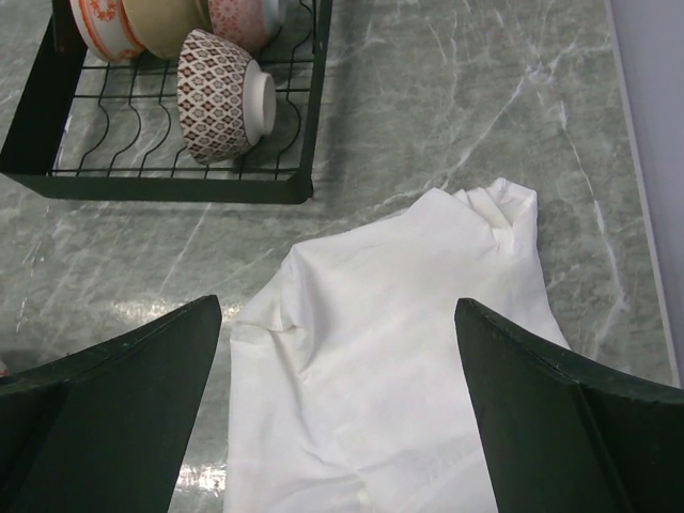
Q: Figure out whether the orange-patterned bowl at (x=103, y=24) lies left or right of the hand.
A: left
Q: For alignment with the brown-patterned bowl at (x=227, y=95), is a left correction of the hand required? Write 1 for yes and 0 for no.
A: 1
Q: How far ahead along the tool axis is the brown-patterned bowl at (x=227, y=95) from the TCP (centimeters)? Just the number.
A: 23.4
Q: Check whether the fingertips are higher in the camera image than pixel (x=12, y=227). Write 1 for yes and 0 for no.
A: 0
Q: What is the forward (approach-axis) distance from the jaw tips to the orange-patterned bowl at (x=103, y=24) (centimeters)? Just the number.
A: 34.7
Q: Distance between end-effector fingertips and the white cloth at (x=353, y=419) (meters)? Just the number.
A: 0.228
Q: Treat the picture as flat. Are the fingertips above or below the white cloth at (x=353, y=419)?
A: above
